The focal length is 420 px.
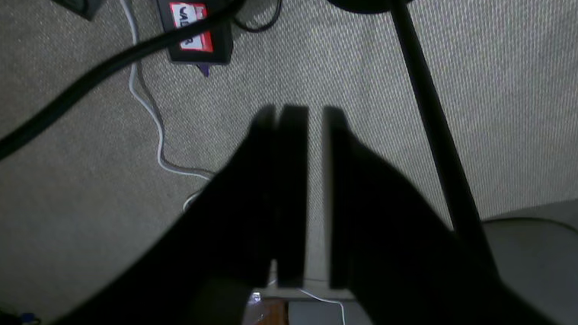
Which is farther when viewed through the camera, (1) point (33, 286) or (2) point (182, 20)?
(1) point (33, 286)

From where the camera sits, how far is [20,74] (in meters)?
0.79

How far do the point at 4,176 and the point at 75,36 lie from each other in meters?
0.48

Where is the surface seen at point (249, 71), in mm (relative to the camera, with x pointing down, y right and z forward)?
(-167, -71, 777)

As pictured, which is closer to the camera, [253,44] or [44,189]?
[253,44]

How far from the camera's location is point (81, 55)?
2.482ft

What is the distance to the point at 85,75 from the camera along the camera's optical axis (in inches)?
29.78

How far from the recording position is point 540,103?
2.693ft

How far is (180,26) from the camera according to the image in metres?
0.59

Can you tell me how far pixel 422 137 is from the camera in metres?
0.90

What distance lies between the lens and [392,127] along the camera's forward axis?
0.88 m

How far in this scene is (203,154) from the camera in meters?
0.95

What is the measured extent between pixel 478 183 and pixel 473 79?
333 millimetres

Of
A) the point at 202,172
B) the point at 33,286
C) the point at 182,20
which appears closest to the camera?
the point at 182,20

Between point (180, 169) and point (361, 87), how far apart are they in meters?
0.46

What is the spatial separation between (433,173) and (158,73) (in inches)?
25.65

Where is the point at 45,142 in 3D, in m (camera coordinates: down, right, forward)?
(-0.042, -0.521, 0.921)

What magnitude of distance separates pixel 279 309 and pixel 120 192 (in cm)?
77.7

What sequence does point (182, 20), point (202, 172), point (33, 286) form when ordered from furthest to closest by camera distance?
point (33, 286) → point (202, 172) → point (182, 20)

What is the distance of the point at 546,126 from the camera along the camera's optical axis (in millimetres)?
868

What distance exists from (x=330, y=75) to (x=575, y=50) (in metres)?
0.44

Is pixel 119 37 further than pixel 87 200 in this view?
No

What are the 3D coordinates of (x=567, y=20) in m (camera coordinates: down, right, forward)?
(-0.240, 0.471, 0.686)
